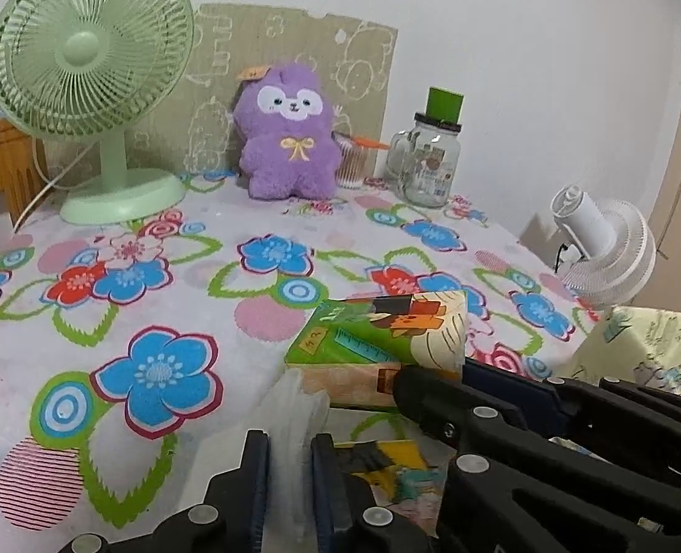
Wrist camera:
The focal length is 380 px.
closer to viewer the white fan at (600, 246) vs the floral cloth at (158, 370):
the floral cloth
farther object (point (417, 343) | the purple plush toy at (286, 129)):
the purple plush toy at (286, 129)
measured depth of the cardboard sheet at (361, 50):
0.552 m
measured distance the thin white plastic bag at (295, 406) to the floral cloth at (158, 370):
0.142 m
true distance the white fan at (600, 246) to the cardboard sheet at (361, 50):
0.629 m
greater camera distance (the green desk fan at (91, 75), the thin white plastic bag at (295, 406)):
the green desk fan
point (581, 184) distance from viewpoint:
0.856 m
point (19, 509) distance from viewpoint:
0.111 m
